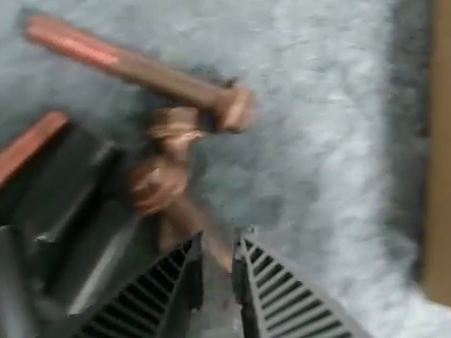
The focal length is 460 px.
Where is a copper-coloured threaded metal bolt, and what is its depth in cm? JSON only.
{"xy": [160, 178], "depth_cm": 13.2}
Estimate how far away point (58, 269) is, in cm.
13.4
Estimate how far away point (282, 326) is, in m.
0.10
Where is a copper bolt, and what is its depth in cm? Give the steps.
Location: (230, 104)
Edge pixels: (24, 34), (252, 114)
Apparent span = √((252 - 24)² + (114 - 34)²) = 242 px
True span ≈ 7.3 cm
Depth = focal length × true span / apparent span = 460 × 7.3 / 242 = 13.9 cm
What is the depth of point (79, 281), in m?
0.13
